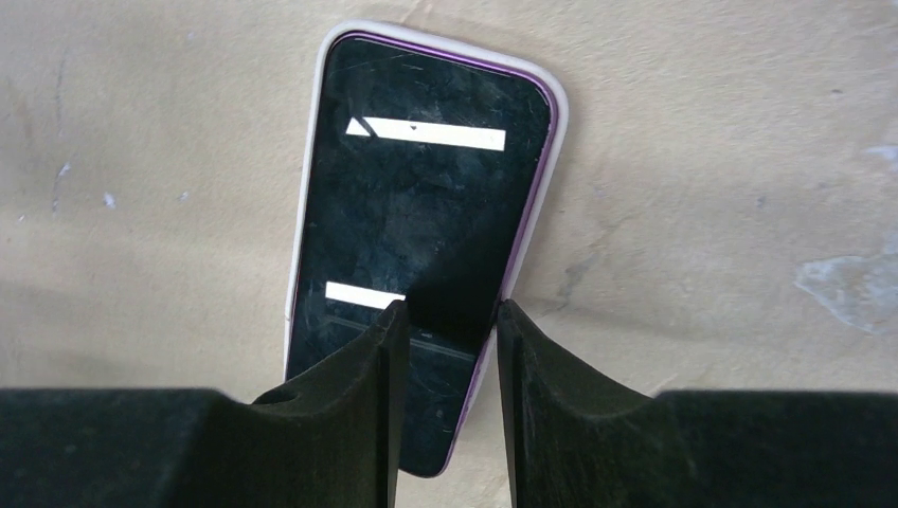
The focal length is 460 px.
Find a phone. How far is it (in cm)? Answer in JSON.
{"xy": [437, 119], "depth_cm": 13.1}
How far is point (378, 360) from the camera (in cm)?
9.6
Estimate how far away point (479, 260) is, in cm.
14.2
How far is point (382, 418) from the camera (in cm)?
9.7
